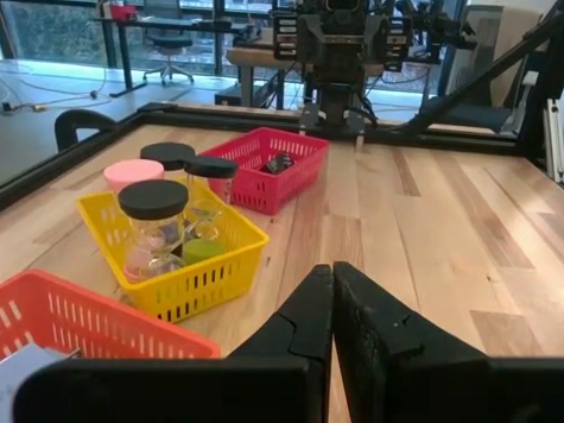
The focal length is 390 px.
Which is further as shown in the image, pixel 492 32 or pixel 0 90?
pixel 0 90

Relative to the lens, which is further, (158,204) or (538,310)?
(538,310)

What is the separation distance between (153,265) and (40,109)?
4.25 meters

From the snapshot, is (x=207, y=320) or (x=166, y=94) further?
(x=166, y=94)

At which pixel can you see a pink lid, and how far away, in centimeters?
(133, 175), 29.6 centimeters

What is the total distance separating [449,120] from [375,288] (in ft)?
7.86

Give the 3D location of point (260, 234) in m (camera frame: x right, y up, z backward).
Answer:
(-0.017, -0.018, -0.307)

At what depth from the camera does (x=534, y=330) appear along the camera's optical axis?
0.30m

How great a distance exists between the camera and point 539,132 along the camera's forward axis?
66.3cm

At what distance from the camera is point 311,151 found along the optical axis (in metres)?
0.55

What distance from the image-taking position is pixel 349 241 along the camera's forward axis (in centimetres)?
41.3

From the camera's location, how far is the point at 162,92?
4458 millimetres

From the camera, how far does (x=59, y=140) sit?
0.66 m

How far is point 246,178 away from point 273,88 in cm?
261.0

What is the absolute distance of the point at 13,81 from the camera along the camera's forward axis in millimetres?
4363

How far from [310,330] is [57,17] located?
566.4 cm

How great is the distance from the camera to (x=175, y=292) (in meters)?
0.27

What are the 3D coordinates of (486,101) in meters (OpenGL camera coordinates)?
(1.345, 0.722, -2.461)
